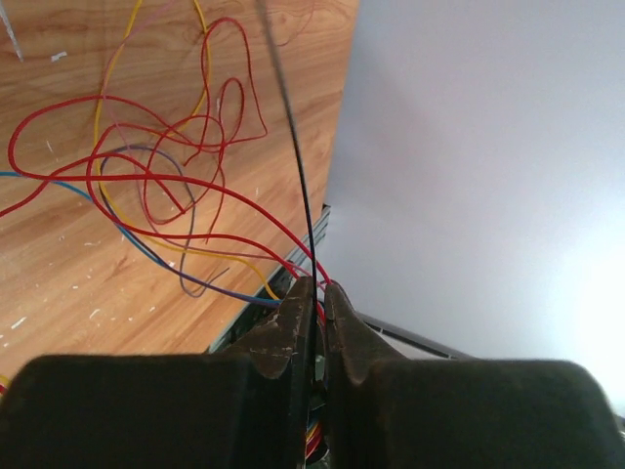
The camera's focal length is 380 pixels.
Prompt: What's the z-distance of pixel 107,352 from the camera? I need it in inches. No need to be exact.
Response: 12in.

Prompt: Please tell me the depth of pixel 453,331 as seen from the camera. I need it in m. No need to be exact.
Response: 0.90m.

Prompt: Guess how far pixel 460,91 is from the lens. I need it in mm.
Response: 650mm.

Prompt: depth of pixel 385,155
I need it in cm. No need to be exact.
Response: 75cm.

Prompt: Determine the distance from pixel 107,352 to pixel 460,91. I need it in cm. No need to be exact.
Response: 64cm.

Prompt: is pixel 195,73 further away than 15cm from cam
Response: Yes.

